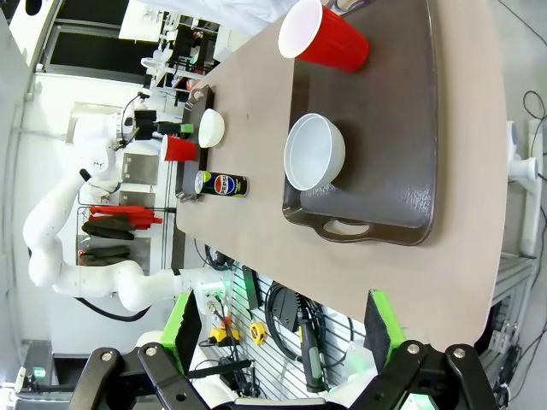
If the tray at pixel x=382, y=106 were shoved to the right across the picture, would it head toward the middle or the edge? The edge
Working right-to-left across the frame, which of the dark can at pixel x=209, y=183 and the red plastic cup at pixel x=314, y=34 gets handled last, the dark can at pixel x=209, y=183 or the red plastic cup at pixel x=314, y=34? The dark can
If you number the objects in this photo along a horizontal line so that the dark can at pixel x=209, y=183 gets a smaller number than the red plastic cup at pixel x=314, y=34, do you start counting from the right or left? Left
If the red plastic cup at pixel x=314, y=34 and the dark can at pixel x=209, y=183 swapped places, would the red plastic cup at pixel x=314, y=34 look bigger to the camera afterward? No
